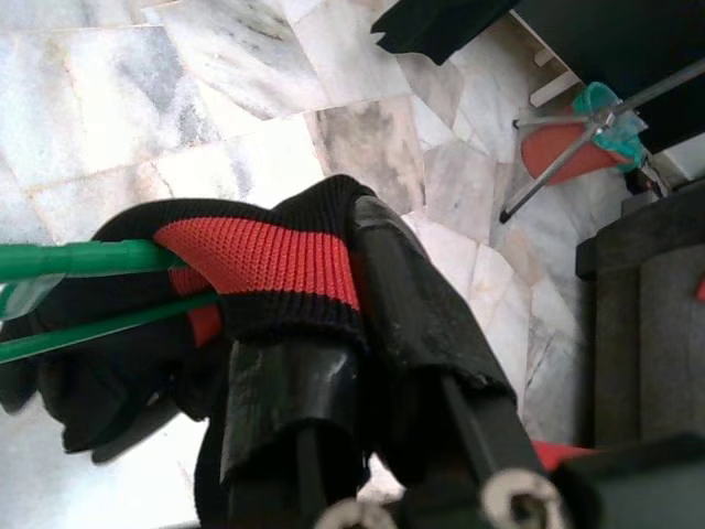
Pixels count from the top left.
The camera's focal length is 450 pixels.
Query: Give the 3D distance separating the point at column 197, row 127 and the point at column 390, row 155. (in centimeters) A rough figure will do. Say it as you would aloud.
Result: forty-nine centimetres
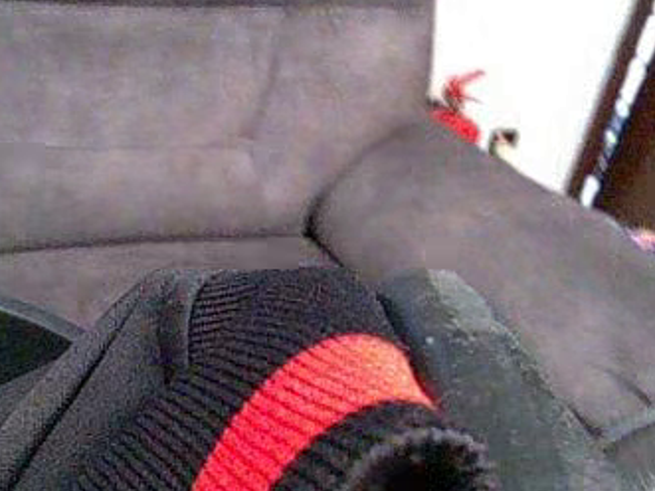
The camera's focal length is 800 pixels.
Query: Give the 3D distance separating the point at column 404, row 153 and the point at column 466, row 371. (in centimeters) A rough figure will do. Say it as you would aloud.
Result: one hundred eight centimetres
